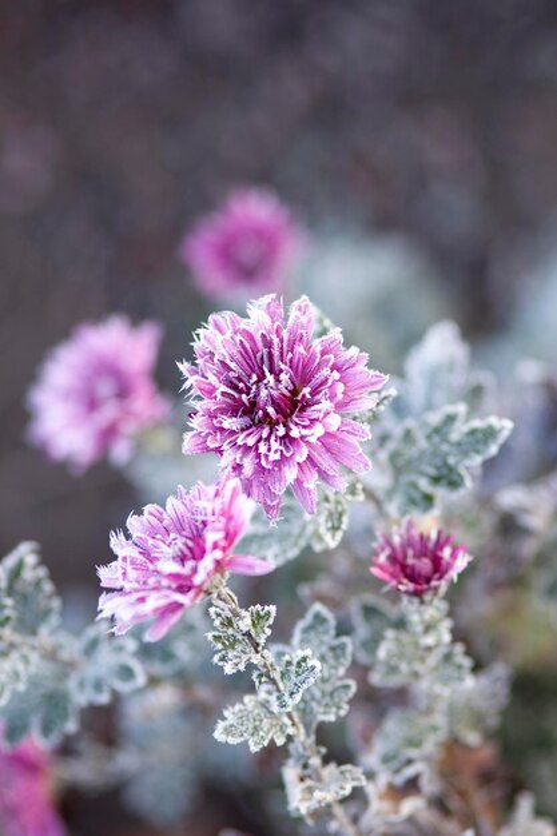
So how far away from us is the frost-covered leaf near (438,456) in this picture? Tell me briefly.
The distance between the lens and the frost-covered leaf near (438,456) is 42.0 cm.
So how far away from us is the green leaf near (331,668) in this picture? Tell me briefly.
The distance between the lens and the green leaf near (331,668) is 39.9 cm.
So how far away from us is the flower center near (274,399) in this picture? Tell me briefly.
The distance between the lens and the flower center near (274,399) is 35.5 cm.
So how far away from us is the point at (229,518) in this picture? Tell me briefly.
The distance between the lens and the point at (229,518) is 34.9 cm.
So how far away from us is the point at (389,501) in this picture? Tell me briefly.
The distance between the lens and the point at (389,501) is 42.4 cm.
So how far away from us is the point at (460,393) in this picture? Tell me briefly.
The distance between the lens and the point at (460,393) is 47.1 cm.
